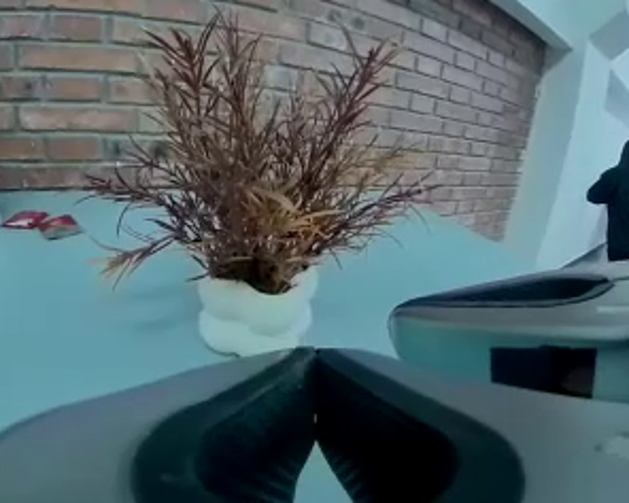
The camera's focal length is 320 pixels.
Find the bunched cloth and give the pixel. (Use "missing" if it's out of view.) missing
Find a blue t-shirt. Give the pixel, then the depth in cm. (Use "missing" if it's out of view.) missing
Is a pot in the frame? Yes.
